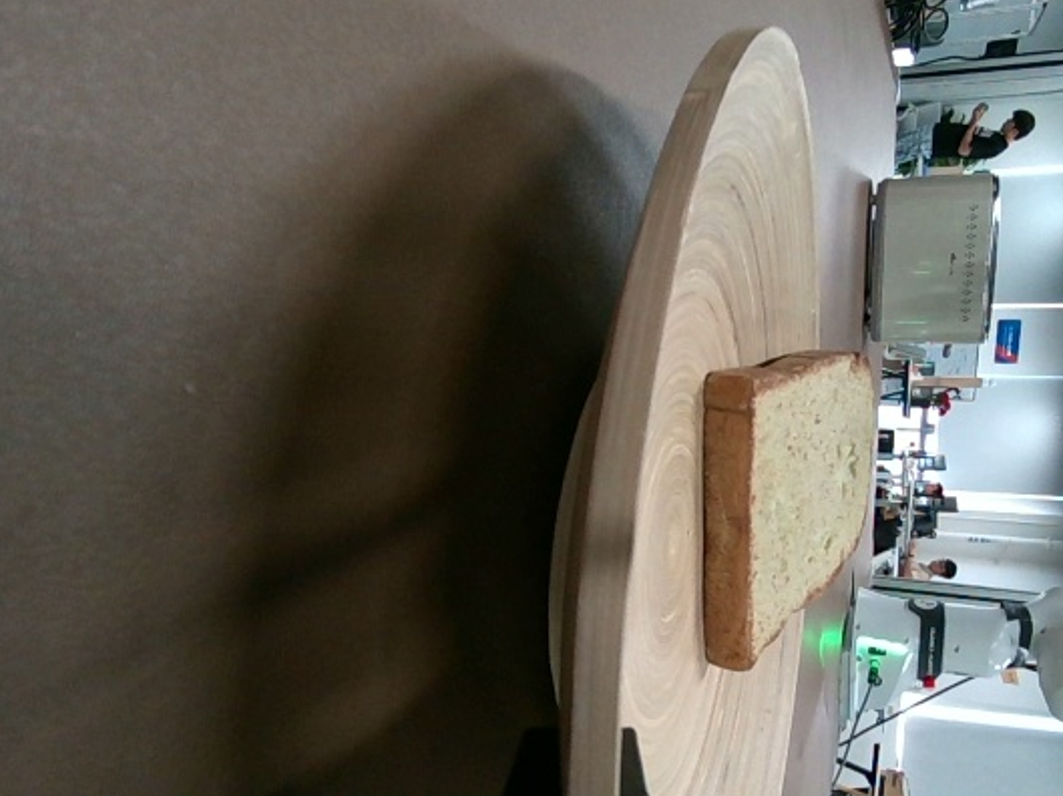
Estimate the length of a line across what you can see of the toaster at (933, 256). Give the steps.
Actual size ≈ 23.9 cm
Edge pixels: (933, 175), (933, 342)
Apparent size = 342 − 175 = 167 px
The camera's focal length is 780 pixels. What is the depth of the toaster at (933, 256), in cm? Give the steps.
Distance from the camera = focal length × actual size / apparent size = 780 × 23.9 / 167 = 111.6 cm
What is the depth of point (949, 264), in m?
1.130
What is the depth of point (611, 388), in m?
0.128
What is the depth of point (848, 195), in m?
0.877
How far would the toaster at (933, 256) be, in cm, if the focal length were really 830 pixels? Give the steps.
Distance from the camera = focal length × actual size / apparent size = 830 × 23.9 / 167 = 118.8 cm
